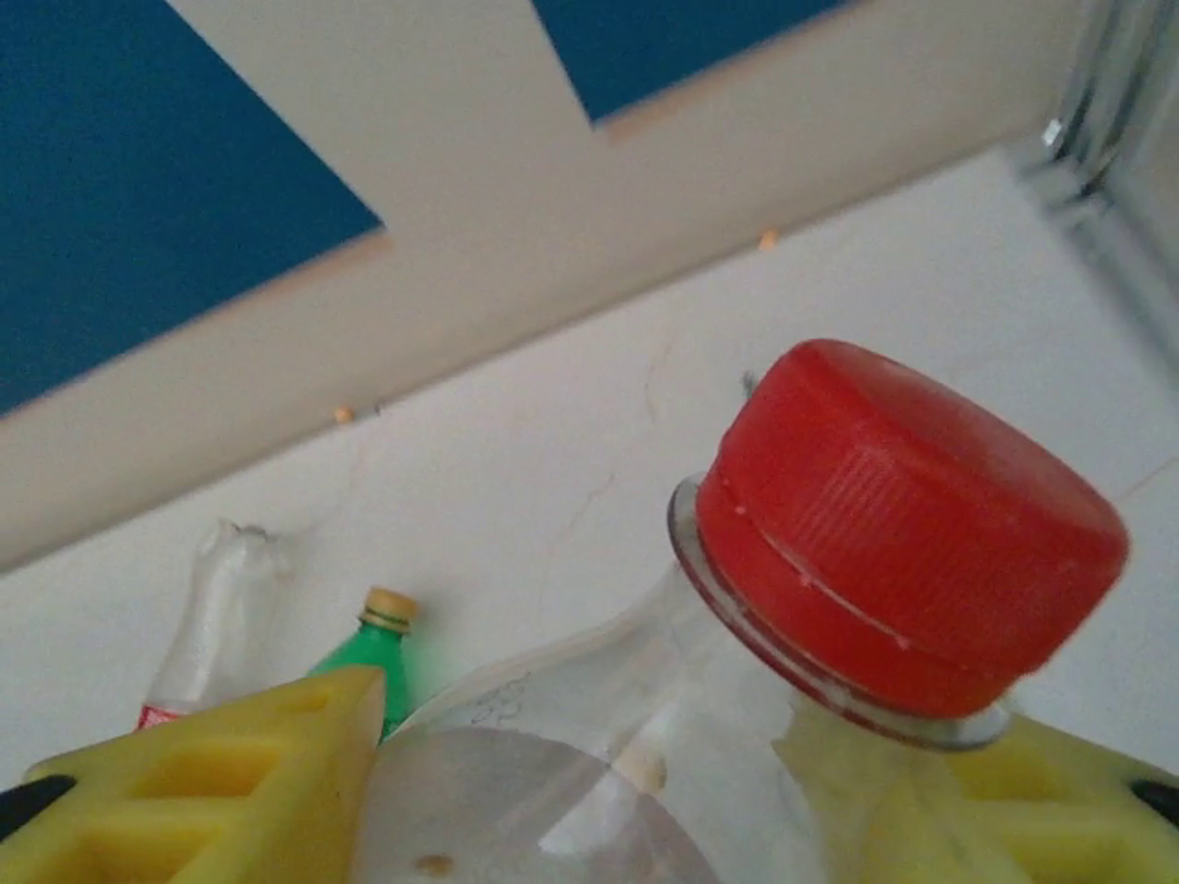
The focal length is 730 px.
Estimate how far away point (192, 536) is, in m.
0.546
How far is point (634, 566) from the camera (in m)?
0.414
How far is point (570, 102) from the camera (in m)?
0.351
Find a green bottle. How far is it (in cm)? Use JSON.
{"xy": [374, 645], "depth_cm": 41.1}
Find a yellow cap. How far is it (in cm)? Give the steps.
Location: (391, 608)
Edge pixels: (364, 601), (413, 617)
Span in the image = √((413 - 364)² + (617 - 601)²) = 52 px
Real span ≈ 3.0 cm
Distance = focal length × real span / span in the image = 730 × 3.0 / 52 = 42.1 cm
